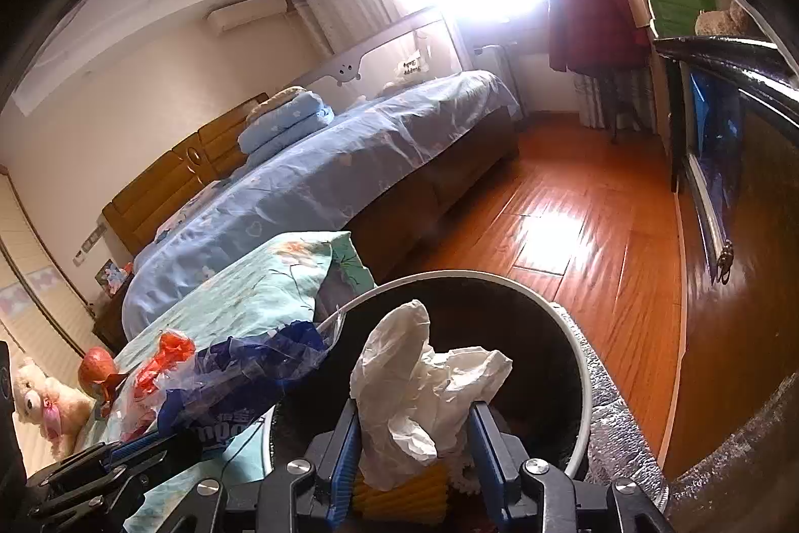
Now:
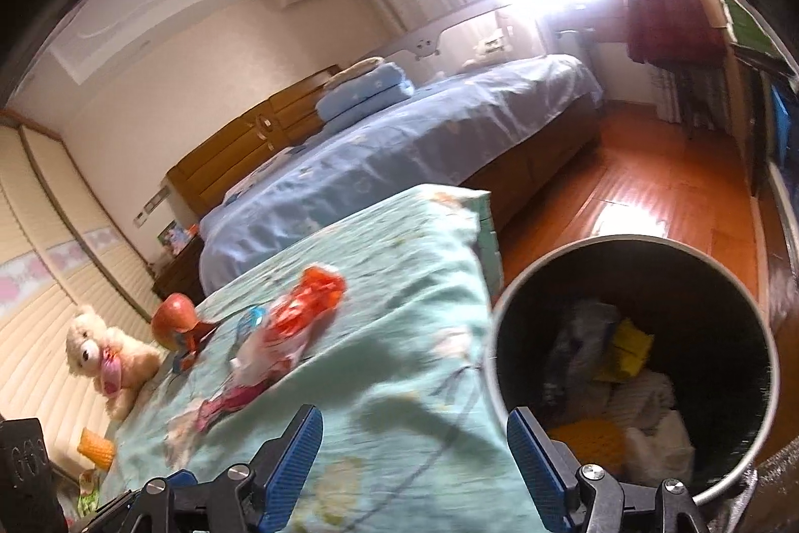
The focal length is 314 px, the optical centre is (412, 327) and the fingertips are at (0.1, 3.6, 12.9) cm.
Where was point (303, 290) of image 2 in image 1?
[161, 353]
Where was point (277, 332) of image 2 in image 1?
[141, 390]
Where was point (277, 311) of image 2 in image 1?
[139, 373]
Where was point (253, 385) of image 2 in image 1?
[132, 432]
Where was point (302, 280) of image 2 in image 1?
[160, 344]
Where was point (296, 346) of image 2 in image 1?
[157, 401]
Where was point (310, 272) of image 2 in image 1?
[166, 336]
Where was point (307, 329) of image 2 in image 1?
[164, 386]
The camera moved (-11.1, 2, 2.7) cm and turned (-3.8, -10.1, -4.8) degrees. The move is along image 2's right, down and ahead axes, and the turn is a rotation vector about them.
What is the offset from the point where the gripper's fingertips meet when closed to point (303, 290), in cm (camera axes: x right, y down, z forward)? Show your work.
In image 1: (161, 353)
Lens distortion: too large to triangulate
Depth ≈ 24.4 cm
Right of the camera ≈ -8.9 cm
Down from the camera ≈ -3.0 cm
Offset = (right, down, depth) - fingertips = (-8.9, -3.0, 24.4) - (0.1, 3.6, 12.9) = (-9.0, -6.6, 11.5) cm
Between the fingers? no
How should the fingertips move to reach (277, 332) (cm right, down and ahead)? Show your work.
In image 1: (141, 390)
Lens distortion: too large to triangulate
Depth ≈ 21.7 cm
Right of the camera ≈ -9.9 cm
Down from the camera ≈ 0.4 cm
Offset = (right, down, depth) - fingertips = (-9.9, 0.4, 21.7) - (0.1, 3.6, 12.9) = (-10.0, -3.2, 8.8) cm
Between the fingers? no
